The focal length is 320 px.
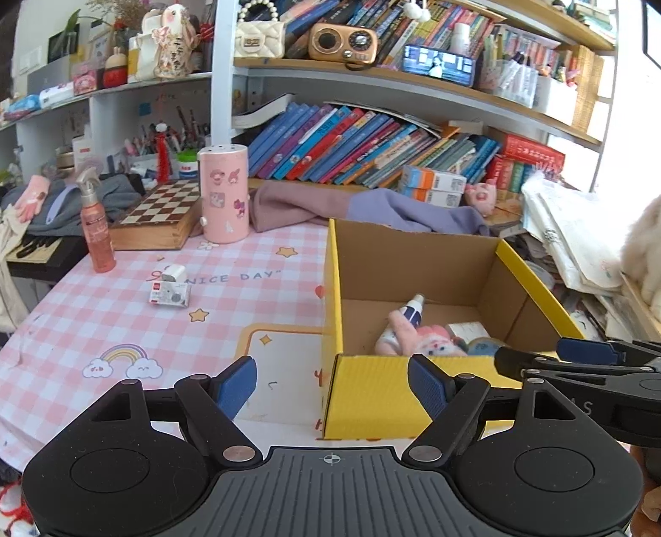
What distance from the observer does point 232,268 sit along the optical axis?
0.476m

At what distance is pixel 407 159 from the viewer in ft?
2.339

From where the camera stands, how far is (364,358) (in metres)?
0.193

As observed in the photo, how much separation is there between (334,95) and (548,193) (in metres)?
0.595

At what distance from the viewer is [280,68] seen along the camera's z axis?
1.983 feet

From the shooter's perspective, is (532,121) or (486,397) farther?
(532,121)

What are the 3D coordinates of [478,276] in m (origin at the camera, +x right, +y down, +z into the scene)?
(0.210, 0.009, 0.417)

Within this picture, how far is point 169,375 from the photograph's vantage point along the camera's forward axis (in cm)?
29.3

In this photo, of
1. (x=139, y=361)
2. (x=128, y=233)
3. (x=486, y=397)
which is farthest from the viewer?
(x=128, y=233)

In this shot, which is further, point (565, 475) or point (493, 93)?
point (493, 93)

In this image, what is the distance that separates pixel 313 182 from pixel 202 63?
42.2 centimetres

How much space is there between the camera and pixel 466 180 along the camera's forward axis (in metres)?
0.720

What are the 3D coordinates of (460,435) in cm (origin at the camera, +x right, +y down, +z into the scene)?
(3.1, 3.9, 6.3)

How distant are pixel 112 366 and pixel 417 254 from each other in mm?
397

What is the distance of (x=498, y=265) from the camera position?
1.278 ft

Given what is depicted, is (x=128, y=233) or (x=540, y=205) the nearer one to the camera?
(x=128, y=233)

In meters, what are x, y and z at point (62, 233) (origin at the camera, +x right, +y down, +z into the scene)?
(-0.544, -0.081, 0.472)

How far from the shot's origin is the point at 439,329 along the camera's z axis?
0.338 metres

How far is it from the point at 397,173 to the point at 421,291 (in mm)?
387

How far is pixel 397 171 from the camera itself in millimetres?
719

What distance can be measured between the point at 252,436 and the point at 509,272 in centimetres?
35.4

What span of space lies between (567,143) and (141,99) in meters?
1.331

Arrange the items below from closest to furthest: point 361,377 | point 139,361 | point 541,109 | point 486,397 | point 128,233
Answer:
point 486,397 → point 361,377 → point 139,361 → point 128,233 → point 541,109
